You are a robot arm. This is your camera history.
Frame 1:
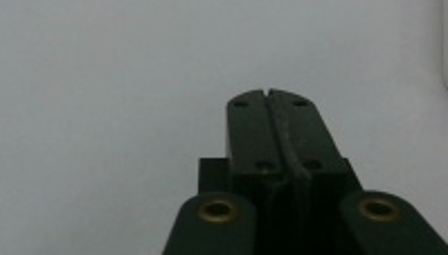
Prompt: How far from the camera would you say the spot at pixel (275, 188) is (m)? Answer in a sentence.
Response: Measured from the camera, the spot at pixel (275, 188) is 0.081 meters away.

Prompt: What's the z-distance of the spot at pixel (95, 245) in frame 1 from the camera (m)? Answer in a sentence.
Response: The spot at pixel (95, 245) in frame 1 has a depth from the camera of 0.198 meters.

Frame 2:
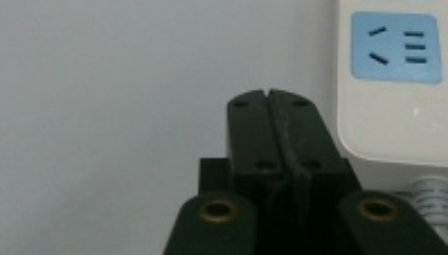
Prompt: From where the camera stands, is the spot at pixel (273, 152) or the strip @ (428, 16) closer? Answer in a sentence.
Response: Depth-wise, of the spot at pixel (273, 152) and the strip @ (428, 16), the nearer is the spot at pixel (273, 152).

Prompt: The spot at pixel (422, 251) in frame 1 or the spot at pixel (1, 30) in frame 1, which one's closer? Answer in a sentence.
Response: Of the spot at pixel (1, 30) in frame 1 and the spot at pixel (422, 251) in frame 1, the shallower in depth is the spot at pixel (422, 251) in frame 1.

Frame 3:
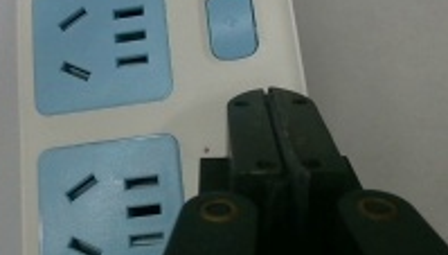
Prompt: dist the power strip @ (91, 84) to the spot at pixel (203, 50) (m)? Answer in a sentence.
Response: The segment joining the power strip @ (91, 84) and the spot at pixel (203, 50) has a length of 0.029 meters.

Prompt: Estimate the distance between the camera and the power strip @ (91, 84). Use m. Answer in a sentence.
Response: Looking through the camera, the power strip @ (91, 84) is about 0.122 meters away.

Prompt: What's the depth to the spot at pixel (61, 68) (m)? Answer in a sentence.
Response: The range from the camera to the spot at pixel (61, 68) is 0.124 meters.

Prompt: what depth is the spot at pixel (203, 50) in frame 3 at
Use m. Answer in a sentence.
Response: The spot at pixel (203, 50) in frame 3 lies at roughly 0.121 meters from the camera.

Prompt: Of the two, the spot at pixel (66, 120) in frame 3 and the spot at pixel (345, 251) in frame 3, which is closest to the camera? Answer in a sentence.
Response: Of the two, the spot at pixel (66, 120) in frame 3 and the spot at pixel (345, 251) in frame 3, the one nearest the camera is the spot at pixel (345, 251) in frame 3.

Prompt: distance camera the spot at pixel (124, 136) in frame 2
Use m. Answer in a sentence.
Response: The z-distance from the camera to the spot at pixel (124, 136) in frame 2 is 0.220 meters.

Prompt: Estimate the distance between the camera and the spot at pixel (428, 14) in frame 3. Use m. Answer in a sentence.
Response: Measured from the camera, the spot at pixel (428, 14) in frame 3 is 0.144 meters away.

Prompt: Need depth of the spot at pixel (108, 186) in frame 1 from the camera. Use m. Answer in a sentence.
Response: The camera's distance to the spot at pixel (108, 186) in frame 1 comes out to 0.211 meters.

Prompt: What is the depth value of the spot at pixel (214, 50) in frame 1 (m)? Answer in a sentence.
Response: Looking through the camera, the spot at pixel (214, 50) in frame 1 is about 0.240 meters away.

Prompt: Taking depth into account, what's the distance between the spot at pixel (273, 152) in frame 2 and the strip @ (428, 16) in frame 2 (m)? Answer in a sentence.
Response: The spot at pixel (273, 152) in frame 2 and the strip @ (428, 16) in frame 2 sit about 0.144 meters from each other.

